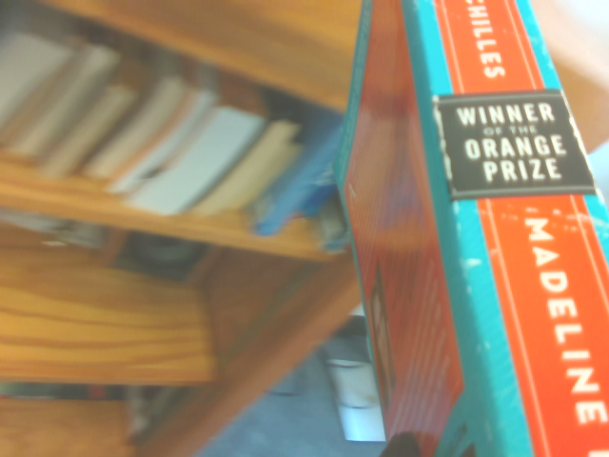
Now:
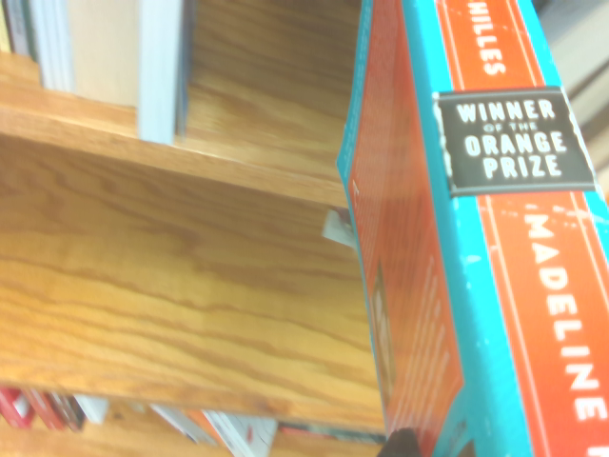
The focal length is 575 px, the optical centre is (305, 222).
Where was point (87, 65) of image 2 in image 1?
out of view
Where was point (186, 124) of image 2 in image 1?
out of view
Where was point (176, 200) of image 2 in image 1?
out of view
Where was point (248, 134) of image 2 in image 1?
out of view
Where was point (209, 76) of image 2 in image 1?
out of view
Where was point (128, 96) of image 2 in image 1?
out of view
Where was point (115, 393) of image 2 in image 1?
out of view
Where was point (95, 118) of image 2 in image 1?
out of view
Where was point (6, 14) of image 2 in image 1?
out of view
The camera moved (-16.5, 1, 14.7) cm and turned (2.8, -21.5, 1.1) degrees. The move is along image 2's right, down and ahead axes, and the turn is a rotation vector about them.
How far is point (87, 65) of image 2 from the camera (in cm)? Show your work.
Same point in image 1: out of view, so can't triangulate
Depth ~ 30.0 cm
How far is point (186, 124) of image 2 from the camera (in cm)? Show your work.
Same point in image 1: out of view, so can't triangulate
Depth ~ 32.5 cm
